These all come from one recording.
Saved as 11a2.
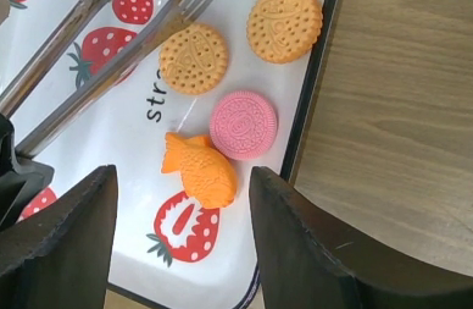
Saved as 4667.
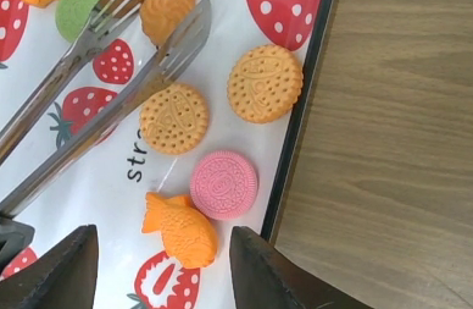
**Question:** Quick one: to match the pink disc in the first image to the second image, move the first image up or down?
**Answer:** Down.

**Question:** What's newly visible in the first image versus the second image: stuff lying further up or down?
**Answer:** Down.

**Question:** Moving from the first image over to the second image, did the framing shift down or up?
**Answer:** Up.

